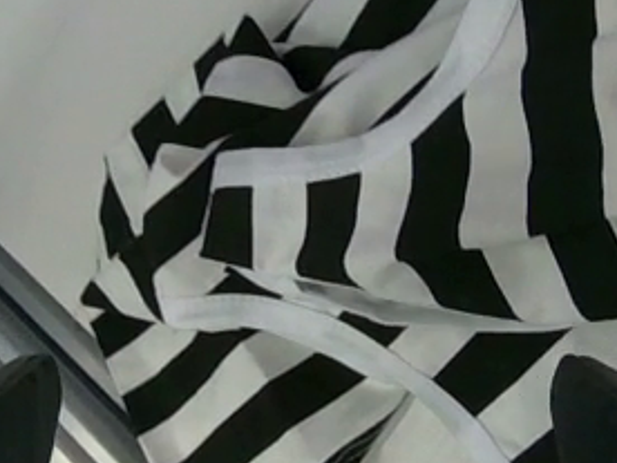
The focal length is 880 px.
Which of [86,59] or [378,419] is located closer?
[378,419]

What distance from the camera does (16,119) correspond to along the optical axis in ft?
1.422

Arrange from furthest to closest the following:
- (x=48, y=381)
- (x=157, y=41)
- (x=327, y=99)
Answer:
1. (x=157, y=41)
2. (x=327, y=99)
3. (x=48, y=381)

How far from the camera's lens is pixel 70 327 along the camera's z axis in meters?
0.419

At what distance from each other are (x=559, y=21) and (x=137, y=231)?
7.52 inches

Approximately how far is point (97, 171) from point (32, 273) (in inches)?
2.50

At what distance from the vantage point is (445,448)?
0.319 meters

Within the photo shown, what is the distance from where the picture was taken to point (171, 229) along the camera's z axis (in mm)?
319

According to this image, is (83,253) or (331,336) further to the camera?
(83,253)

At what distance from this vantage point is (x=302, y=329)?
1.031ft

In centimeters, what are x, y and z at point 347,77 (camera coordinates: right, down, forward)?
(1.3, -5.1, 29.4)

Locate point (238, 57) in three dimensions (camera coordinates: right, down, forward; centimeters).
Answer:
(-2.6, -6.4, 32.3)

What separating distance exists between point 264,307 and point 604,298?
128 mm

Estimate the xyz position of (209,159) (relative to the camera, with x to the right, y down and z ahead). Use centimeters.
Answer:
(-3.5, -2.5, 30.9)

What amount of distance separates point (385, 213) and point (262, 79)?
0.277ft

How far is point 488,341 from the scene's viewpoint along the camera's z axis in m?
0.285

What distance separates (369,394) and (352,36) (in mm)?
132

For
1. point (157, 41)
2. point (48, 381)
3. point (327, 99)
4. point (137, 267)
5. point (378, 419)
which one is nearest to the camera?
point (48, 381)

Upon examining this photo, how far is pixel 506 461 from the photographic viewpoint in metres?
0.294

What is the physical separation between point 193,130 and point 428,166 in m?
0.099

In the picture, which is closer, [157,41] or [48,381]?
[48,381]

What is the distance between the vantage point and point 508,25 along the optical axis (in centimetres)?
24.7

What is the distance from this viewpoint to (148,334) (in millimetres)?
383
